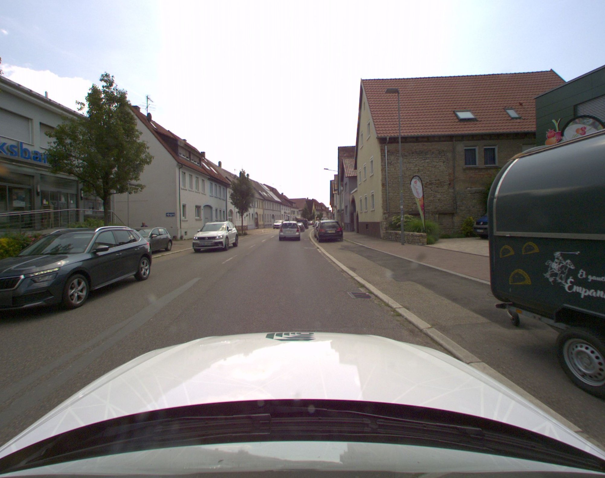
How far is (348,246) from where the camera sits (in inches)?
660

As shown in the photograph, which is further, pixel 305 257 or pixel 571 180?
pixel 305 257

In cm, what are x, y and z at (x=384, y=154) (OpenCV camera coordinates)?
(559, -581, 2037)

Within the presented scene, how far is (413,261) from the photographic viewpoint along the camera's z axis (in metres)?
10.1

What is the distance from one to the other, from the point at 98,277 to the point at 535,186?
7.52 metres

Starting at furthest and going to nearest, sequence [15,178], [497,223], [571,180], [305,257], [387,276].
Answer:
[15,178]
[305,257]
[387,276]
[497,223]
[571,180]

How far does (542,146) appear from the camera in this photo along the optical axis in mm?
3584

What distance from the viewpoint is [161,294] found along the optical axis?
20.8ft

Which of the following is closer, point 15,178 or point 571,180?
point 571,180

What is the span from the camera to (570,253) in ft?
9.30

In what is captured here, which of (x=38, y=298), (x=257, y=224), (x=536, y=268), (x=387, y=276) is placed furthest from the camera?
(x=257, y=224)

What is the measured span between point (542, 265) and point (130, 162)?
518 inches

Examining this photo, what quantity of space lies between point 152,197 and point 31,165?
1198 centimetres

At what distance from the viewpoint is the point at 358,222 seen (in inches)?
1199

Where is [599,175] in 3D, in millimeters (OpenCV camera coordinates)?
(2419, -517, 2526)

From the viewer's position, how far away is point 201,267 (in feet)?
32.5

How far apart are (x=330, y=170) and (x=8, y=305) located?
37.6m

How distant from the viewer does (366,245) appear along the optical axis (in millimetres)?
16538

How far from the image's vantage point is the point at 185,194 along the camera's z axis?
26.6 m

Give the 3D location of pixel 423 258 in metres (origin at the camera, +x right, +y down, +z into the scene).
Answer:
(4.11, 0.66, 10.46)

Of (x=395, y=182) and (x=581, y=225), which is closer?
(x=581, y=225)

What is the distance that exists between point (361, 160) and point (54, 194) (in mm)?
23440

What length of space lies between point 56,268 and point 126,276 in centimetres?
191
